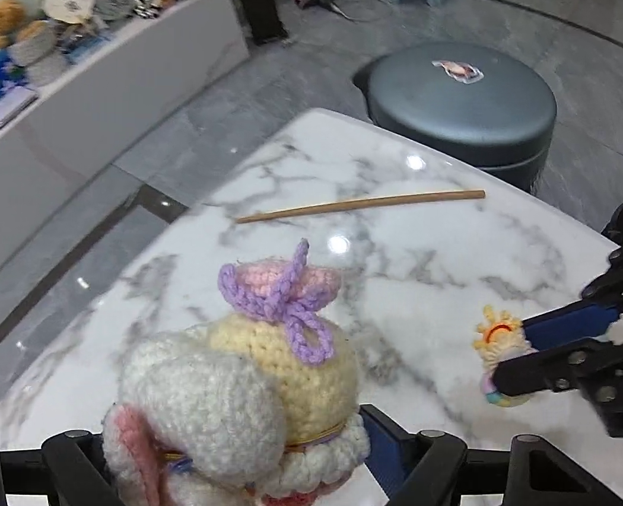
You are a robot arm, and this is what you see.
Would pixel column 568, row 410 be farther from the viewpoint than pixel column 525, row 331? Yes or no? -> Yes
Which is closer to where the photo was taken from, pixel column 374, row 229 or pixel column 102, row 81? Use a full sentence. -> Of pixel column 374, row 229 and pixel column 102, row 81, the camera is closer to pixel column 374, row 229.
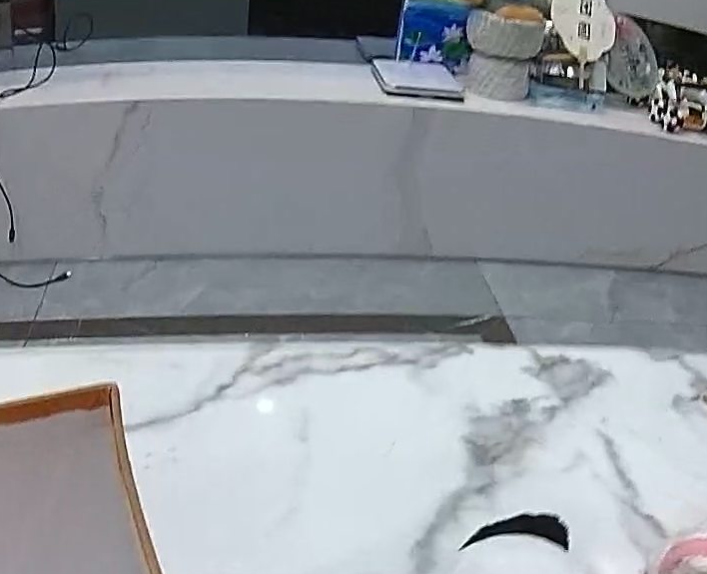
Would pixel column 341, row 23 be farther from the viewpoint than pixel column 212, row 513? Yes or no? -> Yes
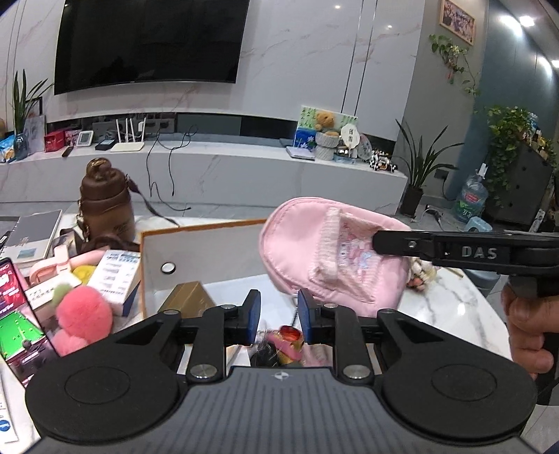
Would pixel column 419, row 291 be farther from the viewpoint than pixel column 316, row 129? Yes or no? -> No
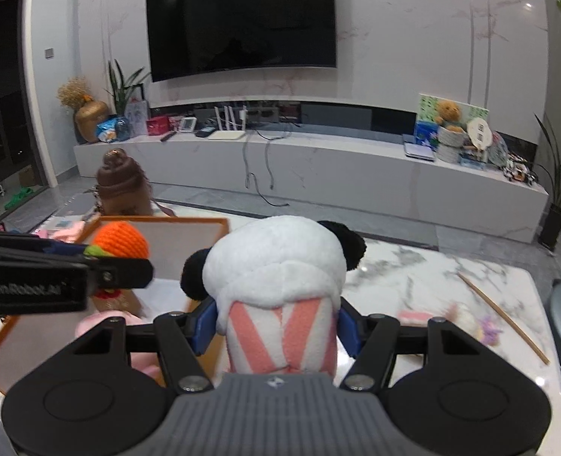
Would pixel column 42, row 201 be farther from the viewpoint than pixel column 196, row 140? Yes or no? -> Yes
